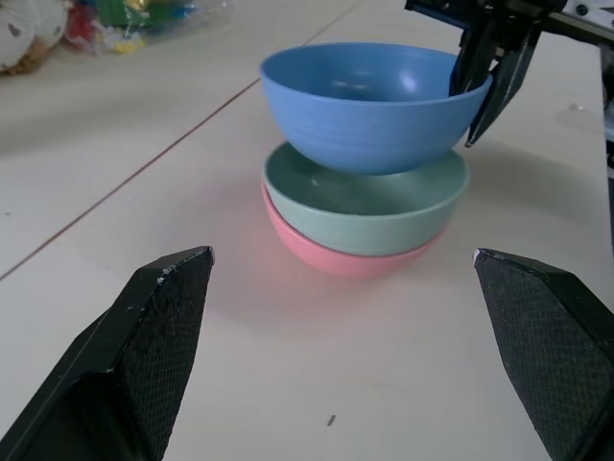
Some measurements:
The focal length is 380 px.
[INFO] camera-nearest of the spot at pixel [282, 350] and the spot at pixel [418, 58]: the spot at pixel [282, 350]
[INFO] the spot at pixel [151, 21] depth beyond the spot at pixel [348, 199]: 0.167 m
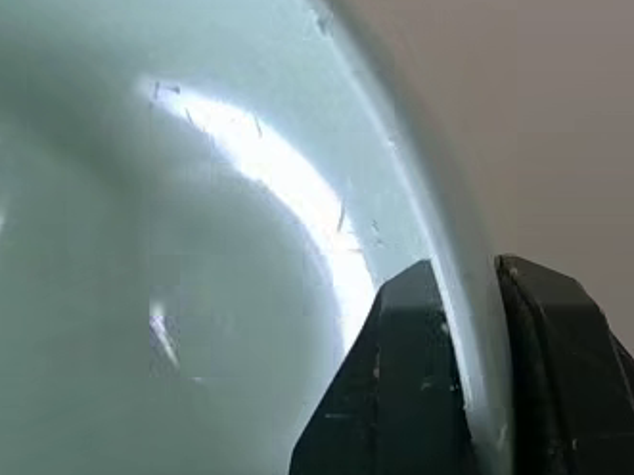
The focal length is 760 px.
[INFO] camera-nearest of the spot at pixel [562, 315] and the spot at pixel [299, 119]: the spot at pixel [562, 315]
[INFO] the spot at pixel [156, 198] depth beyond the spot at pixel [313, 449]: 0.070 m
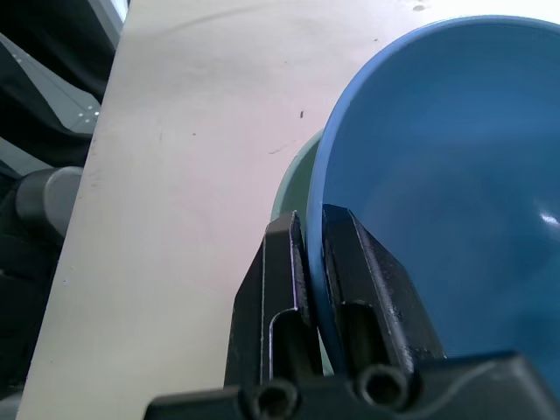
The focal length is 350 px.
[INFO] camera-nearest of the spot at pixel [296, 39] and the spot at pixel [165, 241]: the spot at pixel [165, 241]
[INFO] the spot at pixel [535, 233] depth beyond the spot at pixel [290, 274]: 0.075 m
